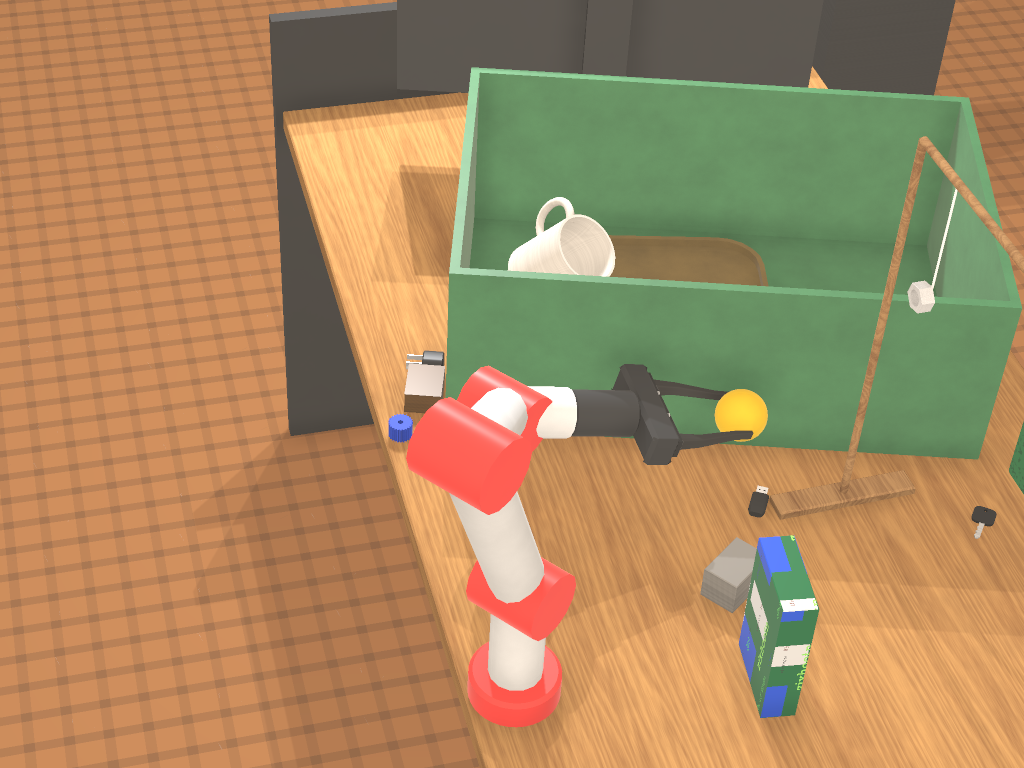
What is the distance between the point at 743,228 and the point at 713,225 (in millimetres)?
39

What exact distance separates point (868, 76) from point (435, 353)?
4.900ft

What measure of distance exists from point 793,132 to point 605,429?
556 millimetres

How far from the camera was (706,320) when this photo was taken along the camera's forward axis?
6.538 ft

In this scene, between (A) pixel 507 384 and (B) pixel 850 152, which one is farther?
(B) pixel 850 152

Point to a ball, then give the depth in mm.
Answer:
(741,412), 1995 mm

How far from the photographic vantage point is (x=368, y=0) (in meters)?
3.969

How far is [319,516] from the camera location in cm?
284.0

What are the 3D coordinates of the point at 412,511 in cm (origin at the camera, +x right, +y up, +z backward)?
(-10.6, -13.6, -201.1)

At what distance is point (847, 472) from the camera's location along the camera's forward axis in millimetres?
2022

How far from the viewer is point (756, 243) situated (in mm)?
2386

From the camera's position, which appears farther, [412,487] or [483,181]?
[483,181]

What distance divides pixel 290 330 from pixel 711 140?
0.806 metres

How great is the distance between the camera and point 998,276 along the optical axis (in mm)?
2028

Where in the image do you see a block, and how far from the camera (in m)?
(423, 387), 2.119 m

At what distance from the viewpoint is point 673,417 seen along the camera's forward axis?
2.087m

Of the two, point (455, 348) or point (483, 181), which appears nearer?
point (455, 348)

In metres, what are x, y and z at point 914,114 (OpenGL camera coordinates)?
(0.486, 0.325, -2.269)

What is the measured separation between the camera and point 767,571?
1.764 meters
